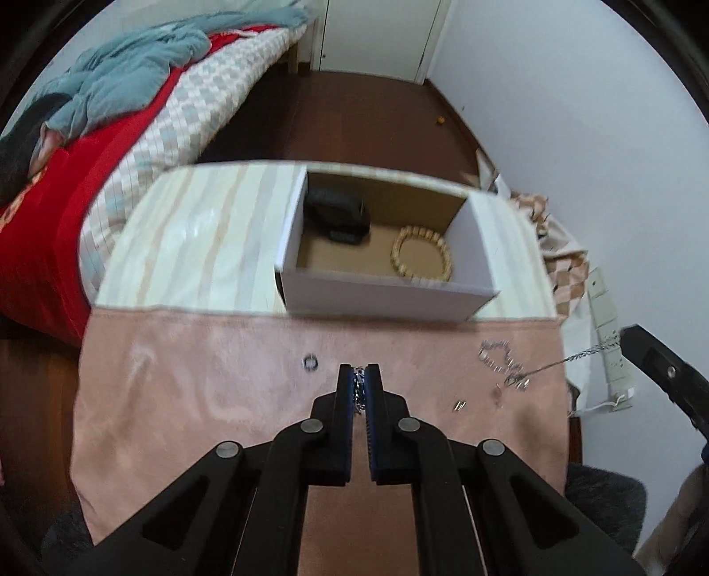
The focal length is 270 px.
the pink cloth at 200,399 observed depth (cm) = 19.7
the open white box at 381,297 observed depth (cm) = 21.9
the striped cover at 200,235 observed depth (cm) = 26.5
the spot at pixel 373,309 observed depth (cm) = 24.0
